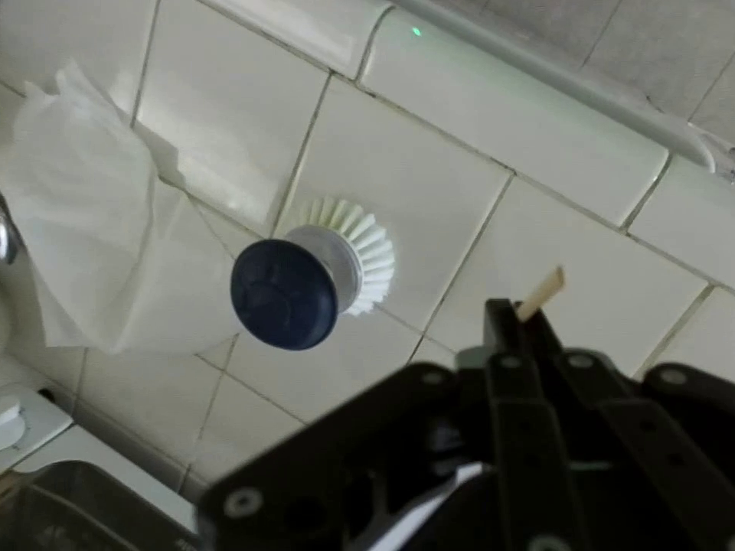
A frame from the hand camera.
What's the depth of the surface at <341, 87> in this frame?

31.1 centimeters

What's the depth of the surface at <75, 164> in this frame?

38.7 centimeters

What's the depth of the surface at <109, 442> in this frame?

49.4 centimeters

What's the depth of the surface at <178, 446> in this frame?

46.3 centimeters

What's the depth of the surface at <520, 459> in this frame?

8.7 centimeters

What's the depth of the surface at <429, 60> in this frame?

28.8 centimeters

